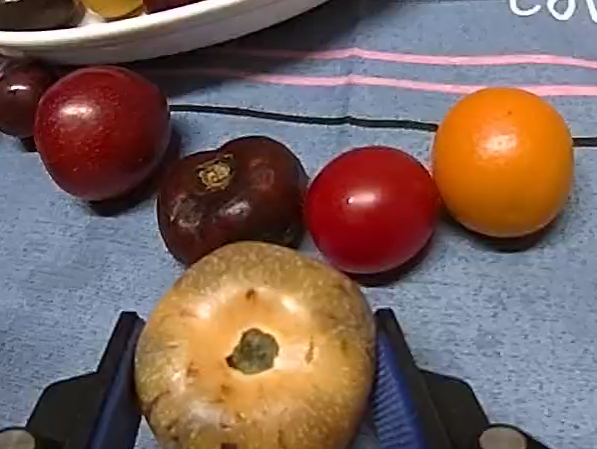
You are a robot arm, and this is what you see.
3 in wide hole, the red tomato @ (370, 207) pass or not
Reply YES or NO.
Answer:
YES
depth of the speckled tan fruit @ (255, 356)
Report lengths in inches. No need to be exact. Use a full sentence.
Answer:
The estimated depth of the speckled tan fruit @ (255, 356) from the camera is 4 in.
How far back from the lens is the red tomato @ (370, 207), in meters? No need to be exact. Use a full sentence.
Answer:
The camera sees the red tomato @ (370, 207) at a depth of 0.14 m.
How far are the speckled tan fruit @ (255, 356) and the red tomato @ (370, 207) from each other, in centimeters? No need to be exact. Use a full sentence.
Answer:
The distance separating the speckled tan fruit @ (255, 356) and the red tomato @ (370, 207) is roughly 5 cm.
